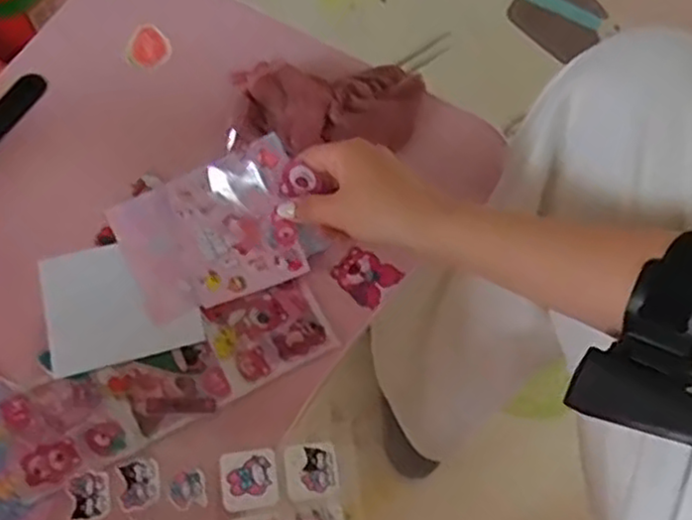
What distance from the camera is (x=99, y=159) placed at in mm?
553

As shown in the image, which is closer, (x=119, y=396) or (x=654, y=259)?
(x=654, y=259)

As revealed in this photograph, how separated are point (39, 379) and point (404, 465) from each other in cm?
37.9

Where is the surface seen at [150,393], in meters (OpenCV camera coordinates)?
(-0.131, 0.089, 0.486)

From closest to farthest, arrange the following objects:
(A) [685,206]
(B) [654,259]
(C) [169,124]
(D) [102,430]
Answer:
(B) [654,259], (A) [685,206], (D) [102,430], (C) [169,124]

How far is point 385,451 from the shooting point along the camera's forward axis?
73.0cm

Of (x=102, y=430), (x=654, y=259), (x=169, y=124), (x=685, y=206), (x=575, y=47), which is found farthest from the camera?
(x=575, y=47)

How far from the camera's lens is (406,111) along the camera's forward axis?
564mm

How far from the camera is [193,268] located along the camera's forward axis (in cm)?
52.4

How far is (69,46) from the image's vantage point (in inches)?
23.54

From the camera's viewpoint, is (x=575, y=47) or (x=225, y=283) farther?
(x=575, y=47)

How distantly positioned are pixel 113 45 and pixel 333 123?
8.25 inches

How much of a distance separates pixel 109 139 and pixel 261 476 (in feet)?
0.985

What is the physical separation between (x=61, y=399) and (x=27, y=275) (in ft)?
0.309

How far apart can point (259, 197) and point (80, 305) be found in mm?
147

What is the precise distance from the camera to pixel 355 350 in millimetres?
735

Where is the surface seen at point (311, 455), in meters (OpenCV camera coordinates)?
(-0.019, 0.110, 0.406)

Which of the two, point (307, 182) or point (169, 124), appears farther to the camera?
point (169, 124)

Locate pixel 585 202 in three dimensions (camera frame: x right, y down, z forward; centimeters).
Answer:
(14.8, -3.5, 45.0)

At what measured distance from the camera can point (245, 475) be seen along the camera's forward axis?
39.1 cm

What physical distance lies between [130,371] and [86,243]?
4.06 inches

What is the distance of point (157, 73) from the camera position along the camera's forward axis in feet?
1.928

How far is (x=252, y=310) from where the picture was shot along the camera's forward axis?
513 mm
